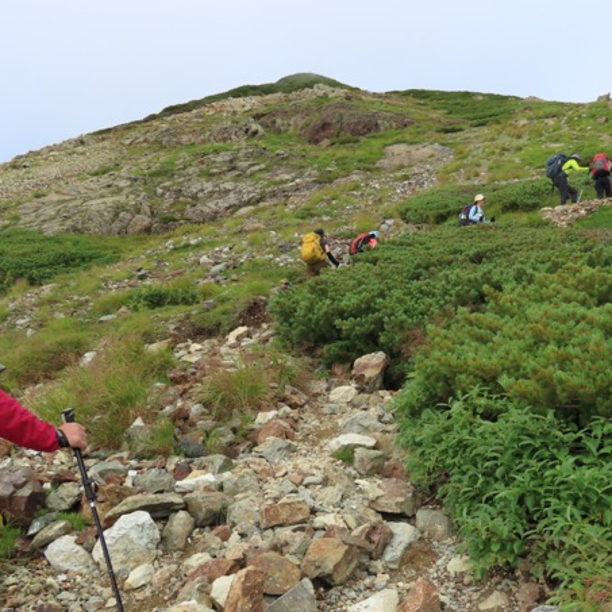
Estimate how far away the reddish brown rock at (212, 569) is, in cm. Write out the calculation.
Edges: (189, 581), (233, 560)
Actual span ≈ 37.8 cm
Apparent span = sqrt((233 - 189)^2 + (581 - 560)^2) = 49 px
Focal length ≈ 580 px
Distance = focal length * actual span / apparent span = 580 * 37.8 / 49 = 447.4 cm
